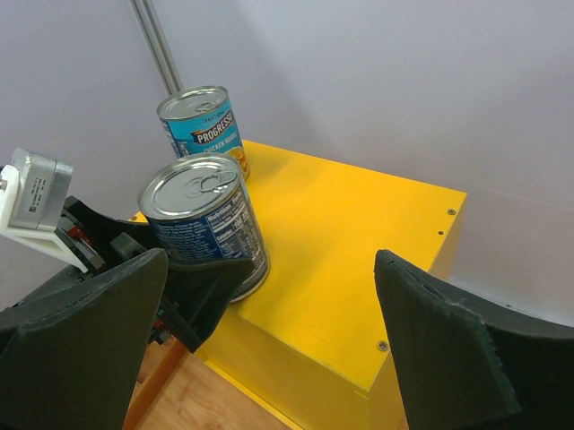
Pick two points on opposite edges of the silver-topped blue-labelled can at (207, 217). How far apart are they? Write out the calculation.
Real span ~ 13.5 cm
Edge pixels: (173, 162), (254, 290)
Apparent span = sqrt((254 - 173)**2 + (290 - 162)**2) = 151 px
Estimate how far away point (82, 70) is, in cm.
67.5
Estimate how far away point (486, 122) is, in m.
0.47
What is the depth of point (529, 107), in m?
0.43
